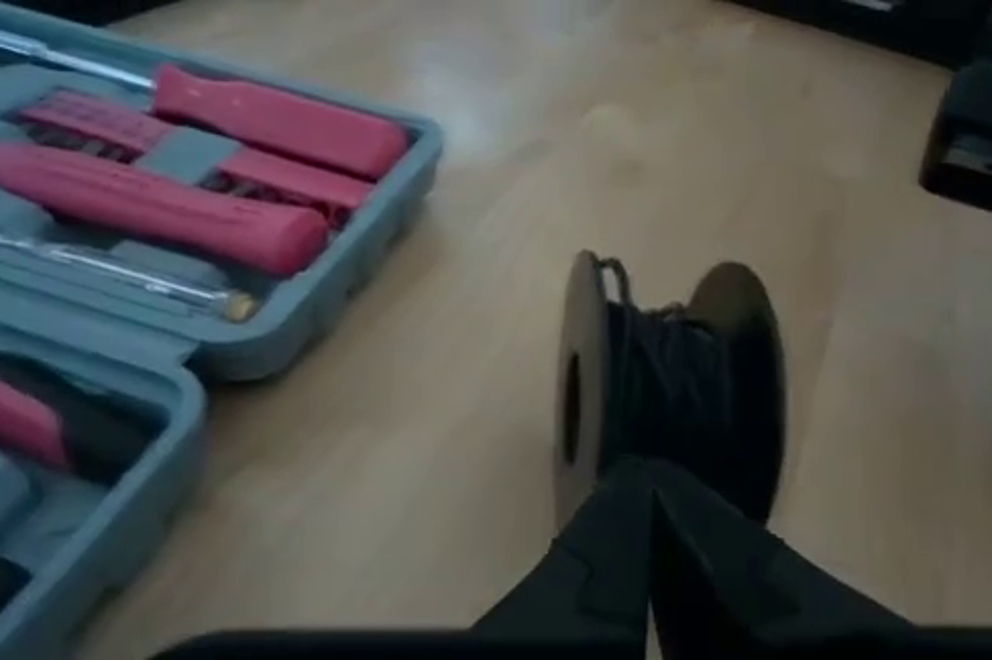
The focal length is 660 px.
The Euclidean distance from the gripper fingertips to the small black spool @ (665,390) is 19 mm.
